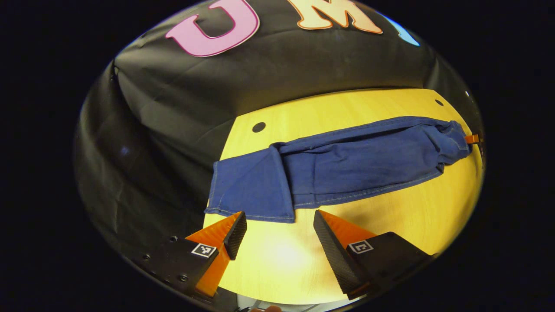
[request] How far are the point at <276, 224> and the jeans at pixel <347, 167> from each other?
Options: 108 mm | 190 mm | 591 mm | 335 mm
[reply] 190 mm
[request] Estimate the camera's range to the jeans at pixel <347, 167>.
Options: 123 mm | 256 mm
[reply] 256 mm
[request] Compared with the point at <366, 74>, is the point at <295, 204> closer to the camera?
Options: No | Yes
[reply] Yes
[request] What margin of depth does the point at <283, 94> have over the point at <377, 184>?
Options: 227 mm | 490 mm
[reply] 227 mm
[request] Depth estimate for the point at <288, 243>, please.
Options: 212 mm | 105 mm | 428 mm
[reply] 212 mm
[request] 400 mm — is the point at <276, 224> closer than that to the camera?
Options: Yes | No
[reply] Yes
